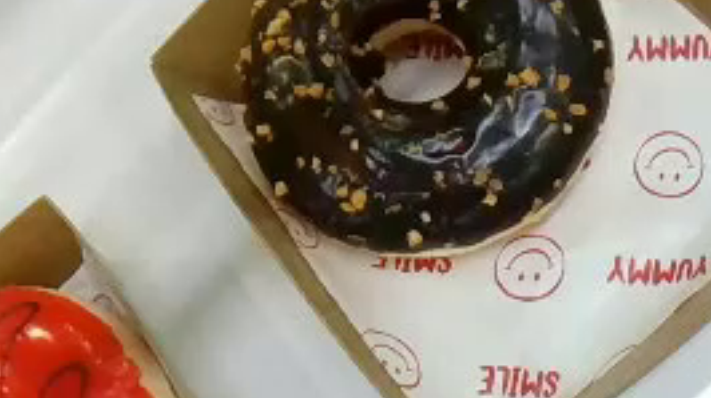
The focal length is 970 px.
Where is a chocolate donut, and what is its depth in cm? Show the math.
Position in the image: (388, 172)
Endpoints: (241, 74), (610, 74)
Size in the image = 610 - 241 = 369 px
Physical size ≈ 8.9 cm
Distance = focal length × physical size / size in the image = 970 × 8.9 / 369 = 23.4 cm
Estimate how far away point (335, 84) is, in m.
0.22
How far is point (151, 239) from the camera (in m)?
0.27
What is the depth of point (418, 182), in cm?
21.9
